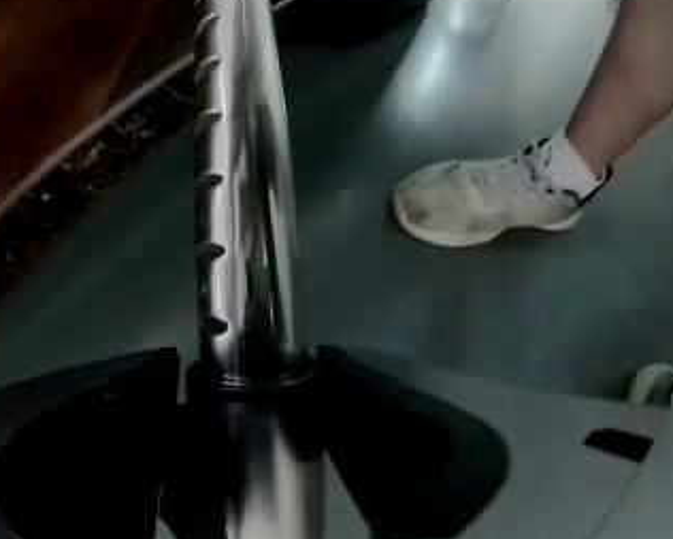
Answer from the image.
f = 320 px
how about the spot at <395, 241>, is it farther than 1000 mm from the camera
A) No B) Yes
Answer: A)
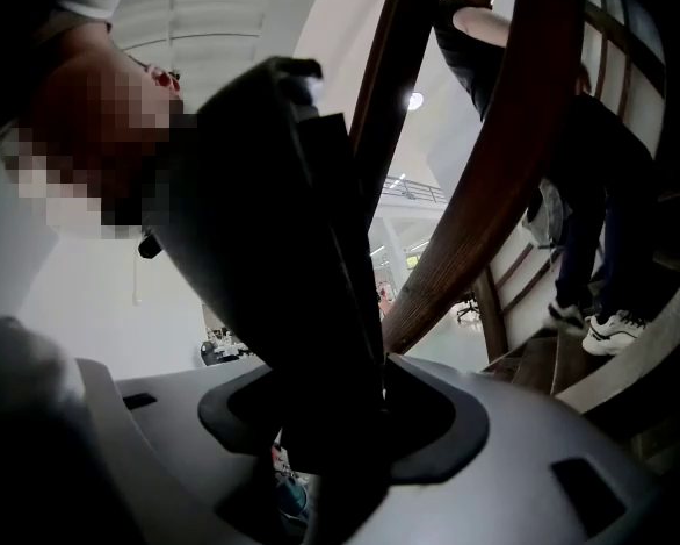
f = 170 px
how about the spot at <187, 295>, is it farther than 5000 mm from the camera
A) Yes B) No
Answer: B)
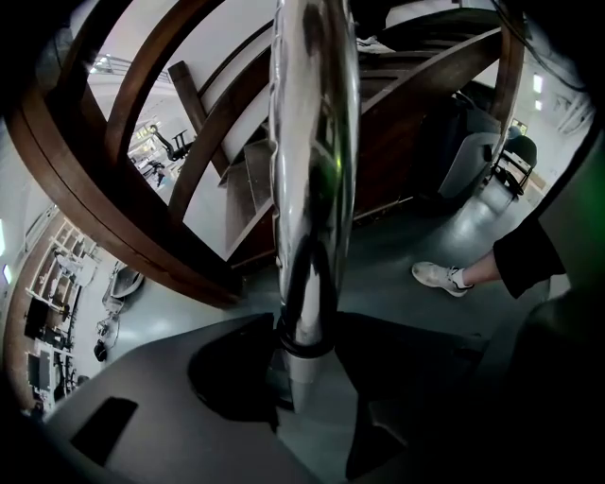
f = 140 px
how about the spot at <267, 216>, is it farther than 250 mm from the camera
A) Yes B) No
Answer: A)
